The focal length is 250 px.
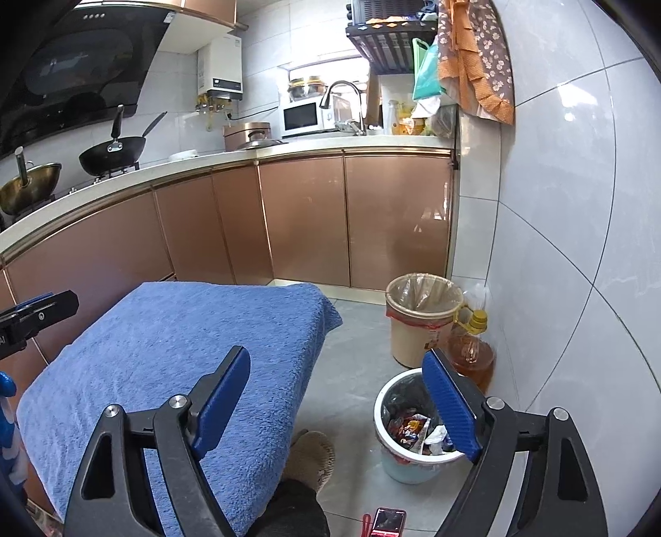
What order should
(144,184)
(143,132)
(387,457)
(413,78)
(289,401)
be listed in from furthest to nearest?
(413,78) → (143,132) → (144,184) → (387,457) → (289,401)

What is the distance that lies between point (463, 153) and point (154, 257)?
1.068 metres

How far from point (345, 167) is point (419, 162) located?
12.28 inches

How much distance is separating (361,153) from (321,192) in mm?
255

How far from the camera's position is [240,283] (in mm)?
1158

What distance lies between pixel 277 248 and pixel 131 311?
89.5cm

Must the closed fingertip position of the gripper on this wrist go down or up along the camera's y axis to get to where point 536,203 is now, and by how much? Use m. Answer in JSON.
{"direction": "up", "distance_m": 0.202}

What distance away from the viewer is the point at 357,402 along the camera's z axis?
0.781 meters

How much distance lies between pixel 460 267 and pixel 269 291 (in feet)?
2.254

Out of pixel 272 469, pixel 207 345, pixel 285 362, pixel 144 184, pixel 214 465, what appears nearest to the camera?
pixel 214 465

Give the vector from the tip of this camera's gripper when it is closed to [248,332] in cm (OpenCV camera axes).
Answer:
(-15.2, 5.0, 28.1)

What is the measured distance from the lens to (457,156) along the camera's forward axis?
716 millimetres

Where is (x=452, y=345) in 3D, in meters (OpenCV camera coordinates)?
(0.331, 0.183, 0.663)

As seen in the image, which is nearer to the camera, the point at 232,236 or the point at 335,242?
the point at 232,236

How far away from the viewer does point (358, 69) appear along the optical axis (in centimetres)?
126.0

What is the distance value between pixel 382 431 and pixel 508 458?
0.455 metres

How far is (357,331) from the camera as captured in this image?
1.111m

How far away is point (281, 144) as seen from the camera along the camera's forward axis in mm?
1067

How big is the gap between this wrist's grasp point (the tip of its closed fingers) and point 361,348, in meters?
0.925

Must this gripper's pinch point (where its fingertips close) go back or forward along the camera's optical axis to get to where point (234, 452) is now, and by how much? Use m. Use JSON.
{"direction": "forward", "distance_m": 0.087}

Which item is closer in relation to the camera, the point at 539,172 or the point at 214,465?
the point at 214,465

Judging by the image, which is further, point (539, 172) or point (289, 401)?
point (539, 172)

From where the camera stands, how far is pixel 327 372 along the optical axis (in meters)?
0.910

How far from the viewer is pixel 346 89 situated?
126.3 cm

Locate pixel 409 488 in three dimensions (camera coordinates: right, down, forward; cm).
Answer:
(19.2, 54.8, 48.9)

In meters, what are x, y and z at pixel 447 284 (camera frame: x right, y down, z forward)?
(0.409, 0.012, 0.883)

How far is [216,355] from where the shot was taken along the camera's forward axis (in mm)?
358
